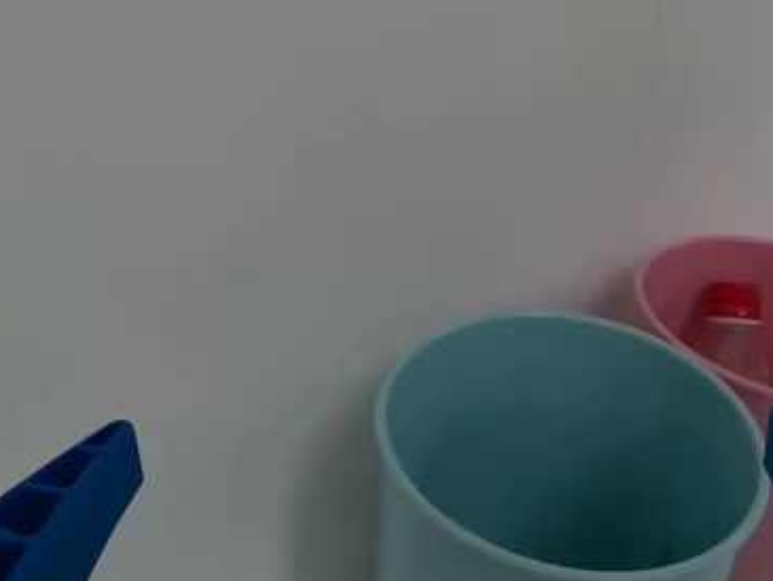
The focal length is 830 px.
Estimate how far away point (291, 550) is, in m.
0.442
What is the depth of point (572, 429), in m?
0.437
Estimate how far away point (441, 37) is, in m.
0.364
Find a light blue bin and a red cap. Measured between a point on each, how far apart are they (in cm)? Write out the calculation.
Light blue bin: pixel (553, 546), depth ≈ 47.0 cm
Red cap: pixel (738, 300), depth ≈ 49.8 cm
Difference across the image ≈ 17.7 cm
Depth difference = 49.8 − 47.0 = 2.8 cm
Distance = √(difference across the image² + depth difference²) = √(17.7² + 2.8²) = 17.9 cm
